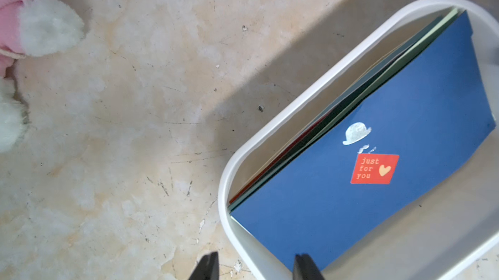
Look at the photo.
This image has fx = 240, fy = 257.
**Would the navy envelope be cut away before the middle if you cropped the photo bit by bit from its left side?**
no

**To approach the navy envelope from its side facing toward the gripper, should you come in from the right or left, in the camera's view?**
left

